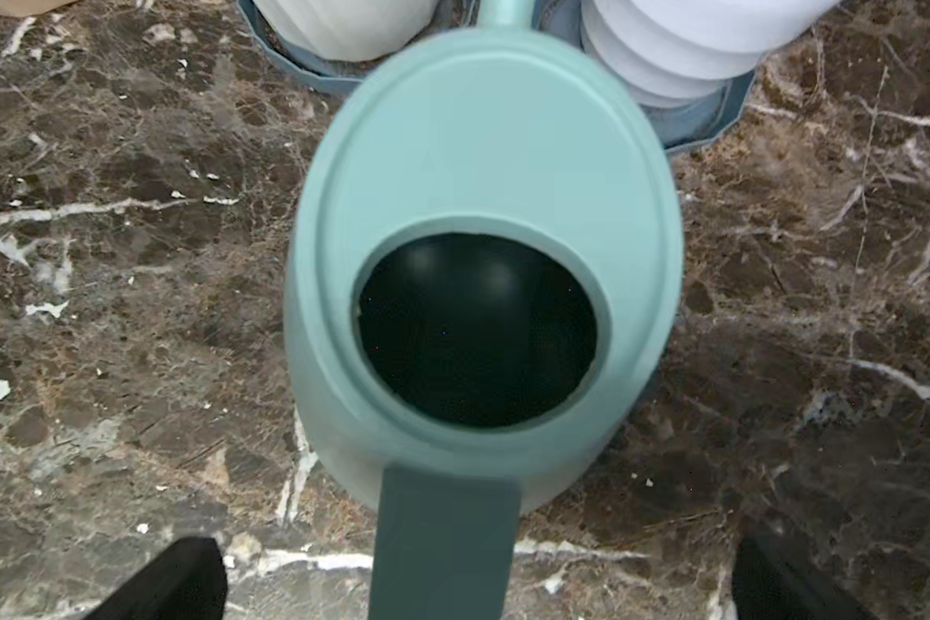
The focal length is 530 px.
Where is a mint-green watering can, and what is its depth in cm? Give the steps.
Pixel: (487, 249)
Endpoints: (313, 160), (664, 343)
Size in the image = sqrt((664 - 313)^2 + (343 - 160)^2) = 396 px
Actual size ≈ 7.7 cm
Distance from the camera = focal length * actual size / size in the image = 530 * 7.7 / 396 = 10.3 cm
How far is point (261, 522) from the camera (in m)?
0.24
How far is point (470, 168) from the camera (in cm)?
10.9
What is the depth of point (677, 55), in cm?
25.4
